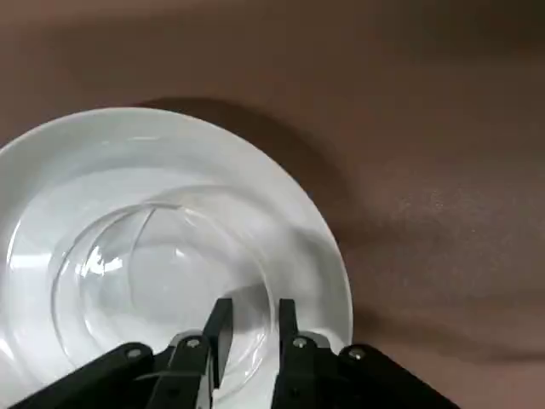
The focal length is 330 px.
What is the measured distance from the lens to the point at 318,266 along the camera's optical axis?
145 millimetres

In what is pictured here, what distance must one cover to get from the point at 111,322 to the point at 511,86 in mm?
218

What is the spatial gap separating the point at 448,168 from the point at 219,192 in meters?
0.105

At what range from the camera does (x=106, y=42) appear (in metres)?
0.147

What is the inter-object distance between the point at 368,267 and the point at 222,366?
79 millimetres

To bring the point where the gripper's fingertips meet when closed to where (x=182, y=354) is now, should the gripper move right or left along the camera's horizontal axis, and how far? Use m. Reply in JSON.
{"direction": "left", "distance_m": 0.020}

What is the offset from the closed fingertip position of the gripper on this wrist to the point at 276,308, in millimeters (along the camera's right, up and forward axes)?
(9, 3, 2)

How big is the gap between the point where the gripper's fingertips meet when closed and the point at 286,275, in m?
0.025

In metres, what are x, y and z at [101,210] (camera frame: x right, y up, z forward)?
(-0.081, 0.000, 0.154)

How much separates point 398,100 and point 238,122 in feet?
0.237

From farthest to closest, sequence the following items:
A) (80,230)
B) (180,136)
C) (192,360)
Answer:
(80,230), (180,136), (192,360)

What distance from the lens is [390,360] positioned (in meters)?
0.099

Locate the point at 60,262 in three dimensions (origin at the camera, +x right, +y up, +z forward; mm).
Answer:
(-105, -26, 160)

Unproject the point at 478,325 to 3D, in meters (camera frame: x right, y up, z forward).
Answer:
(0.100, -0.057, 0.161)

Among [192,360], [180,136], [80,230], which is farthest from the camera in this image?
[80,230]

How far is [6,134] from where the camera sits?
6.10 inches

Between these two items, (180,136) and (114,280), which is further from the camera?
(114,280)

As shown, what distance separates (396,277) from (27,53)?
20.0 cm

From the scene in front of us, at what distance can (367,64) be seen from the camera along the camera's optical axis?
14.5 cm

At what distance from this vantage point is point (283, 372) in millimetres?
87

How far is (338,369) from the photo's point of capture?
0.338 feet

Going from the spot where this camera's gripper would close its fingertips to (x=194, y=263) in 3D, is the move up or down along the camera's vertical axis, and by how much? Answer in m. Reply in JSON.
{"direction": "up", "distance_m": 0.025}

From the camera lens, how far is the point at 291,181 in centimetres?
13.5

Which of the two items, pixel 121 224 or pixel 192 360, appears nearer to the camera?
pixel 192 360

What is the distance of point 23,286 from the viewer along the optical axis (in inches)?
6.34

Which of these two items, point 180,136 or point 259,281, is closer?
point 180,136
